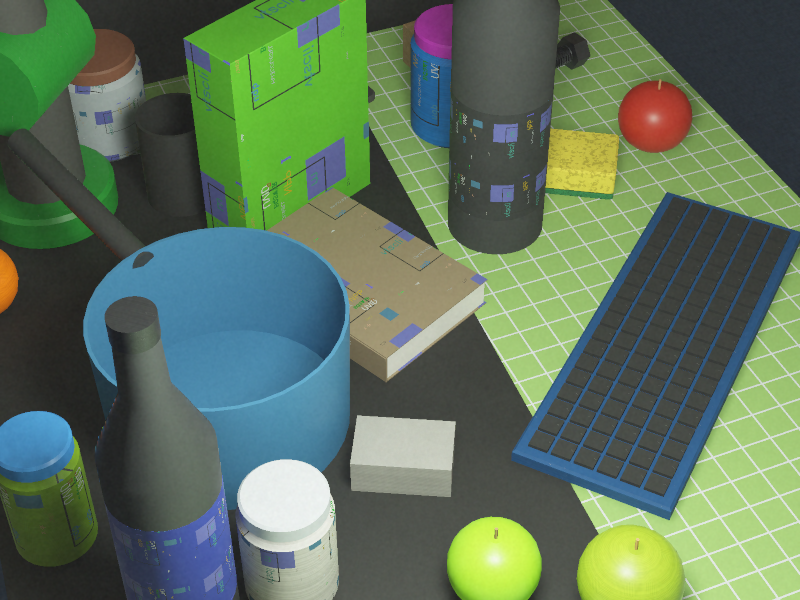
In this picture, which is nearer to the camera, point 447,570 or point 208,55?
point 447,570

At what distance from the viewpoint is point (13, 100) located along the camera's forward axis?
1.20 m

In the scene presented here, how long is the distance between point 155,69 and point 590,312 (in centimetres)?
70.6

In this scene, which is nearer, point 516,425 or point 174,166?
point 516,425

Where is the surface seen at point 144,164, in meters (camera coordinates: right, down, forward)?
(-0.235, -0.125, 1.319)

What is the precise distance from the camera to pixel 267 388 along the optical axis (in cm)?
117.6

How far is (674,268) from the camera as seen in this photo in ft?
4.15

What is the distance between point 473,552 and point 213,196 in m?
0.45

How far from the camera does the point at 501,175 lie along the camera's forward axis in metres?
1.24

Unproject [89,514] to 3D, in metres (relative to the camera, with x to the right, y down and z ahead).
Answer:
(-0.226, 0.156, 1.043)

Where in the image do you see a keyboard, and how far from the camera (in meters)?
(660, 355), 1.183 meters

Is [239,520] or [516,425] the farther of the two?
[516,425]

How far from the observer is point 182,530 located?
0.89m

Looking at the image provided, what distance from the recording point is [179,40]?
1691 mm

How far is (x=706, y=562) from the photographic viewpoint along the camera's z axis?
1.05 meters

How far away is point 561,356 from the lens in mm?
1207

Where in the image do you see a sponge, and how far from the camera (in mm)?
(582,164), 1347 mm

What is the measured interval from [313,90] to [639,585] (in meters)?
0.52

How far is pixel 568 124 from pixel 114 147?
451mm
